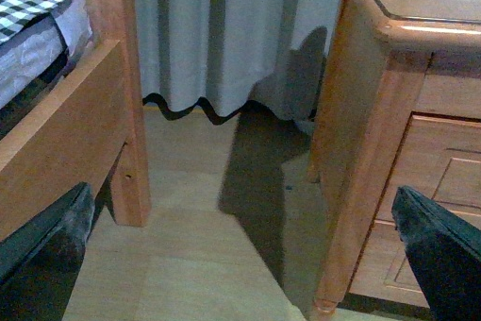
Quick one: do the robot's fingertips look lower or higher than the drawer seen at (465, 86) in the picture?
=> lower
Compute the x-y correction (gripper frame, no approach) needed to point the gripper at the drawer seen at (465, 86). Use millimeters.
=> right: 231 mm, down: 77 mm
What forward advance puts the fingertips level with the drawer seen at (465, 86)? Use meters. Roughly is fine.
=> about 0.24 m
